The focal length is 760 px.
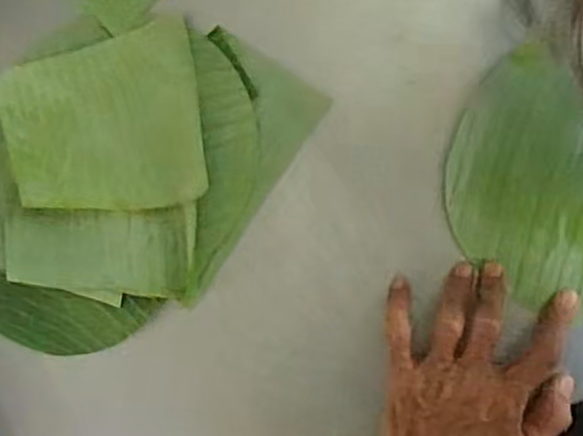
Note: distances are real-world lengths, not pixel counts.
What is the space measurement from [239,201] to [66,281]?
5.74 inches

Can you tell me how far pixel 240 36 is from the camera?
1.742 ft

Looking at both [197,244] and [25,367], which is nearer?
[197,244]

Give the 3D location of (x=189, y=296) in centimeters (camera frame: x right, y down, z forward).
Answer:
(-7.5, 5.7, 55.6)

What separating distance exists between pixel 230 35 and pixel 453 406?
0.292 m

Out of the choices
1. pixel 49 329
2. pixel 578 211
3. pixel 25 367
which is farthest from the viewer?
pixel 25 367

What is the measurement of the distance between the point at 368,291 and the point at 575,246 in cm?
14.1

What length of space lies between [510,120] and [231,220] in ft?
0.661

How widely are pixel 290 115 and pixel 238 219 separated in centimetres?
8.2

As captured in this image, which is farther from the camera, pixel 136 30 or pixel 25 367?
pixel 25 367

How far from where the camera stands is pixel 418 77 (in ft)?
1.720

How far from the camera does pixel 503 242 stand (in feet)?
1.721

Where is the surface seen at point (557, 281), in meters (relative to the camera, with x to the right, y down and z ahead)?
(0.178, 0.042, 0.527)

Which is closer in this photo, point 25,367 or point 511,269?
point 511,269

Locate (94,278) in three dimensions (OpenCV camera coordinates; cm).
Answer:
(-14.7, 4.5, 56.2)

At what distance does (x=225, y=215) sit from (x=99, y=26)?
0.163 metres

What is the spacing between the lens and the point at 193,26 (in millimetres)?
526

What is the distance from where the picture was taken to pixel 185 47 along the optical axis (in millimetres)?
525

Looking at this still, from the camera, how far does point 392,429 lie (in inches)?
20.86

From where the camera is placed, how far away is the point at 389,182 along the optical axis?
0.537m

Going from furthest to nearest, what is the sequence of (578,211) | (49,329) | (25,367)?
(25,367)
(49,329)
(578,211)

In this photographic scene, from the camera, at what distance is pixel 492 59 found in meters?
0.516

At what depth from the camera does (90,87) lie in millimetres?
537
